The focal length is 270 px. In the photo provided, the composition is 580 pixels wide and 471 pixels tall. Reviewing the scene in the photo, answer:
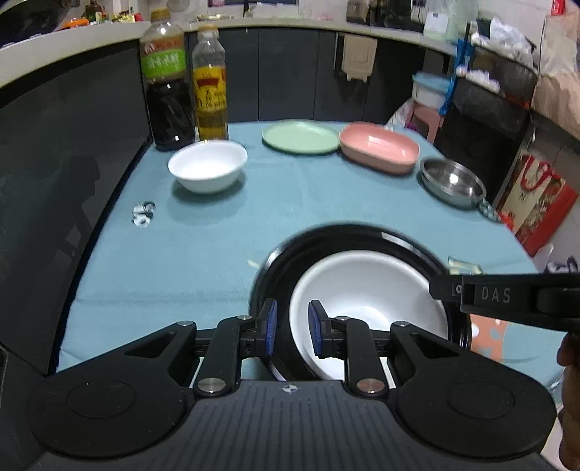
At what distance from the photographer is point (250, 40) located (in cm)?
122.1

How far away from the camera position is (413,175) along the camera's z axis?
0.428 m

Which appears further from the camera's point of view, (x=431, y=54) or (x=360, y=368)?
(x=431, y=54)

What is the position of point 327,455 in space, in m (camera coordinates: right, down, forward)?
(0.007, 0.039, 0.039)

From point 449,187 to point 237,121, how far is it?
1.493 metres

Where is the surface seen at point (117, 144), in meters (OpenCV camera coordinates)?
(-0.420, -0.242, 0.536)

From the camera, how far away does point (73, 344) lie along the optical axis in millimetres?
190

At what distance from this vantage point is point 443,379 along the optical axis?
0.186 feet

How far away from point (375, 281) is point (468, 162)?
1079mm

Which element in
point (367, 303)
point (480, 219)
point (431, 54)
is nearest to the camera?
point (367, 303)

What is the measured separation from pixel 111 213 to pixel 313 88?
1.536m

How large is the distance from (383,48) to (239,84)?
0.928 metres

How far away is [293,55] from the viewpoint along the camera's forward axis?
1.320 m

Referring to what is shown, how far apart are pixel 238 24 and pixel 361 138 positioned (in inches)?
49.69

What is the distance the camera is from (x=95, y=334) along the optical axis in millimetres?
202

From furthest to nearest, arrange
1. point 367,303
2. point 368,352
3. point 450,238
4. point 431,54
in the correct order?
point 431,54 > point 450,238 > point 367,303 > point 368,352

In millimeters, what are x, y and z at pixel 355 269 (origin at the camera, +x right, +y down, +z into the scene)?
(51, 21, 208)

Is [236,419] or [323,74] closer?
[236,419]

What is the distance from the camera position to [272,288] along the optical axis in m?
0.184

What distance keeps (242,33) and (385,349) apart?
5.457 ft

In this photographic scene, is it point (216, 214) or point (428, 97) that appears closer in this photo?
point (216, 214)

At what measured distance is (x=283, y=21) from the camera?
114.9 cm

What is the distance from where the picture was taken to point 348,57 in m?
1.256
